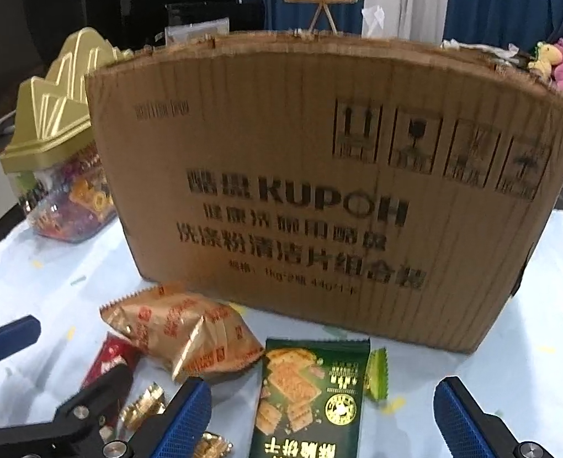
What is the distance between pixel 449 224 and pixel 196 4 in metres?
1.94

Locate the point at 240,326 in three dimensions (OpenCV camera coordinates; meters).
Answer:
(-0.022, 0.050, 0.170)

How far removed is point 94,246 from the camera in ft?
0.92

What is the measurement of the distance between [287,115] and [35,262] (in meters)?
0.29

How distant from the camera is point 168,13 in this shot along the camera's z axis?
1340 millimetres

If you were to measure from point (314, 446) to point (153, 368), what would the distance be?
4.10 inches

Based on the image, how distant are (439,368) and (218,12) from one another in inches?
86.10

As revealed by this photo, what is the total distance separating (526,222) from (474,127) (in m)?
0.05

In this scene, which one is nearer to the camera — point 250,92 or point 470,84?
point 470,84

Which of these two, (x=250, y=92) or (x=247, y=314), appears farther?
(x=247, y=314)

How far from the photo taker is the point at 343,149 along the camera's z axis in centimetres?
12.8

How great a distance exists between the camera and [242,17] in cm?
203.8

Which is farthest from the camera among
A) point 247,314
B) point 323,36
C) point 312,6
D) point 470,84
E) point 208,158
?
point 312,6

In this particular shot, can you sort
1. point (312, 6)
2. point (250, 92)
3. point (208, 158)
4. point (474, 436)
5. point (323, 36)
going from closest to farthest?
1. point (474, 436)
2. point (250, 92)
3. point (208, 158)
4. point (323, 36)
5. point (312, 6)

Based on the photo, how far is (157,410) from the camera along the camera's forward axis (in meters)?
0.15

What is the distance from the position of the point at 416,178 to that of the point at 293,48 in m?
0.07

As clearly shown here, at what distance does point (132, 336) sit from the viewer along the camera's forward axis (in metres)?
0.16

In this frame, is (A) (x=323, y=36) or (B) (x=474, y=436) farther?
(A) (x=323, y=36)

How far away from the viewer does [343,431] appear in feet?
0.41

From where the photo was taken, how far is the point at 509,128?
9.7cm

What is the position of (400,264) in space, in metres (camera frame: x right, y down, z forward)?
(0.055, 0.016, 0.149)

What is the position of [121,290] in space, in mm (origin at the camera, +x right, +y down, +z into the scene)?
(-120, 41, 231)

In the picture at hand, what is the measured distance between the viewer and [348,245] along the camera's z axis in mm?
154
